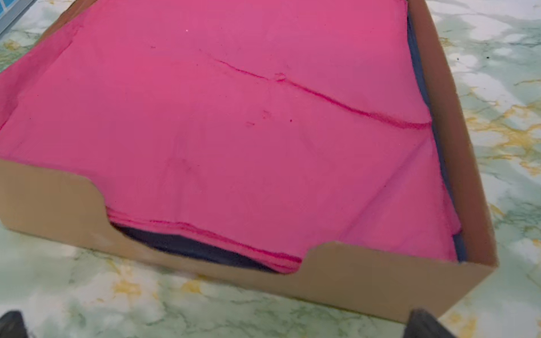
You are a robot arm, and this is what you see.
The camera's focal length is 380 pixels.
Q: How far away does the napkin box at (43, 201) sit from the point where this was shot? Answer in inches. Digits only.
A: 6.1
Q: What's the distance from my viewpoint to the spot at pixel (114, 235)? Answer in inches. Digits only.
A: 6.5
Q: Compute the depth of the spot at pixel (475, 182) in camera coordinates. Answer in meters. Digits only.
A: 0.169
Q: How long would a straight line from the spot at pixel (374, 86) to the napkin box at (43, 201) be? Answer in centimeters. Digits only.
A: 17.4
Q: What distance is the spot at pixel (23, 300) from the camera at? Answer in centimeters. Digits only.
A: 16.8
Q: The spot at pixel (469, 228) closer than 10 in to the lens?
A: Yes
